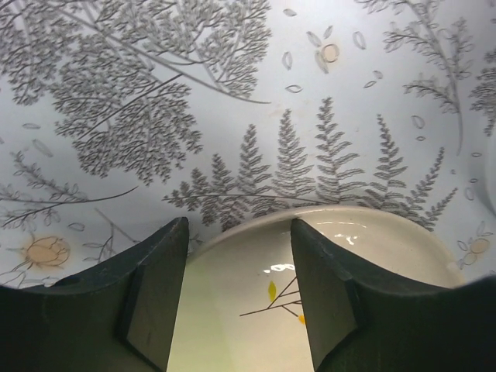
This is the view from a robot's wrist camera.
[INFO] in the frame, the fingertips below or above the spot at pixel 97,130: below
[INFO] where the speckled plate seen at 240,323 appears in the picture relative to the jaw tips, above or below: below
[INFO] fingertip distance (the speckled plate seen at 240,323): 66 mm
